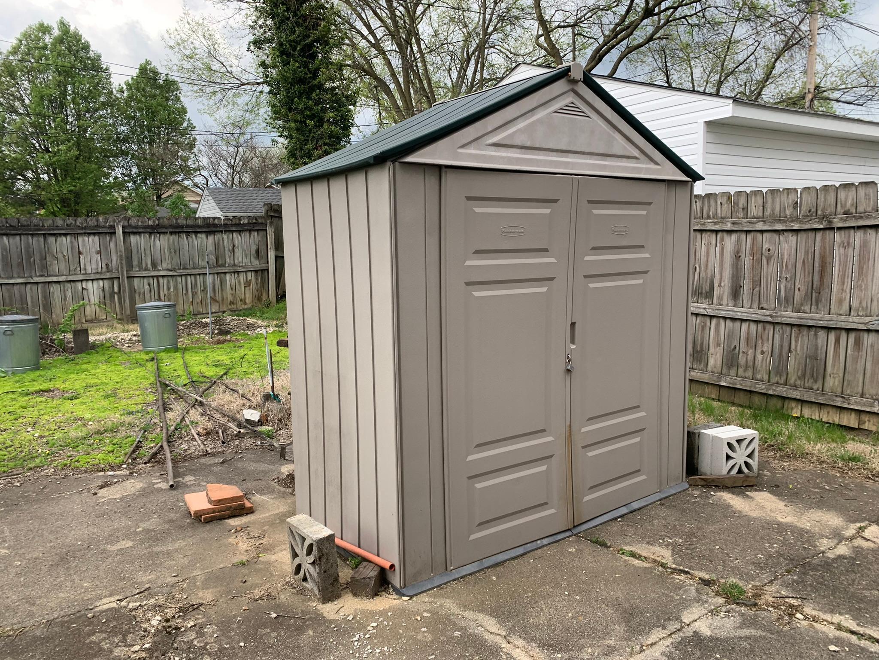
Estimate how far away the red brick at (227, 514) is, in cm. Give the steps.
Endpoints: (200, 520), (252, 504)
Physical size ≈ 35.8 cm
Size in pixels = √((252 - 200)² + (520 - 504)²) = 54 px
Focal length ≈ 640 px
Distance from the camera = focal length · physical size / size in pixels = 640 · 35.8 / 54 = 424.3 cm
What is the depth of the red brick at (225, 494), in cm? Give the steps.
Endpoints: (206, 496), (242, 493)
Physical size ≈ 24.4 cm
Size in pixels = √((242 - 206)² + (496 - 493)²) = 36 px
Distance from the camera = focal length · physical size / size in pixels = 640 · 24.4 / 36 = 433.8 cm
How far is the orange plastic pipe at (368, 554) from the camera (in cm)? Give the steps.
Endpoints: (334, 540), (395, 569)
Physical size ≈ 34.8 cm
Size in pixels = √((395 - 334)² + (569 - 540)²) = 68 px
Distance from the camera = focal length · physical size / size in pixels = 640 · 34.8 / 68 = 327.5 cm
